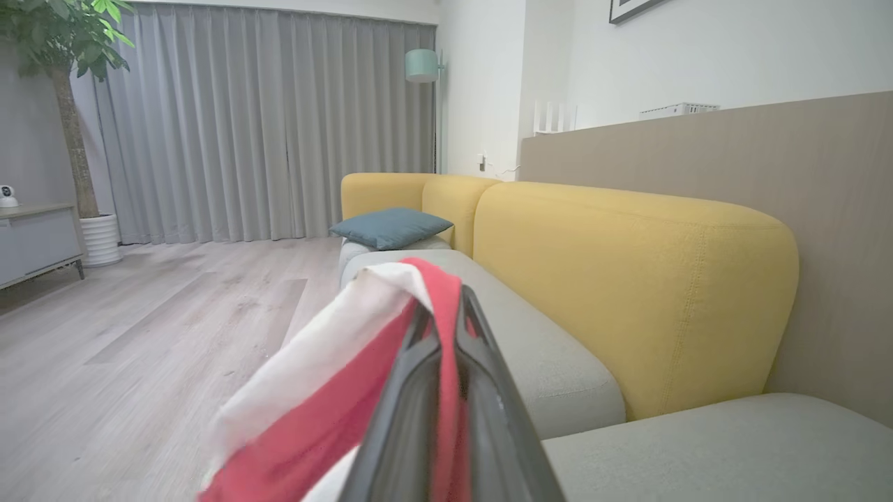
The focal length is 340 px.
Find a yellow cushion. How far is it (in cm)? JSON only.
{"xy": [658, 272], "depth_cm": 63.4}
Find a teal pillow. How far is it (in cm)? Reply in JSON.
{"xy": [395, 227], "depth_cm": 167.1}
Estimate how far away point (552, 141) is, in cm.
151.8
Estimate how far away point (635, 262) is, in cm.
68.7
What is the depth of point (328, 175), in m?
3.40
